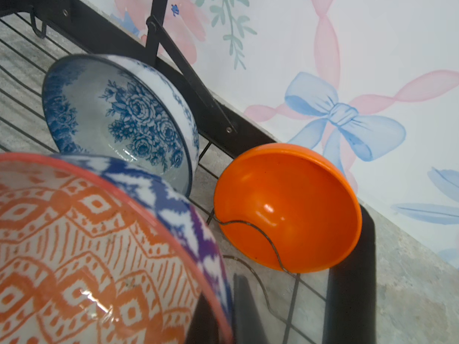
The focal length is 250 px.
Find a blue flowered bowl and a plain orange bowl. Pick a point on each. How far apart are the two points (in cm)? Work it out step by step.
Blue flowered bowl: at (126, 118), depth ≈ 21.1 cm
Plain orange bowl: at (288, 206), depth ≈ 21.2 cm
Gap across the image ≈ 15.4 cm
Depth gap = 21.2 - 21.1 = 0.1 cm
Total distance = √(gap across the image² + depth gap²) = √(15.4² + 0.1²) = 15.4 cm
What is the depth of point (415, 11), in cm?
22.2
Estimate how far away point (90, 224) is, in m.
0.125
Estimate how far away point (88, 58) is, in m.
0.143
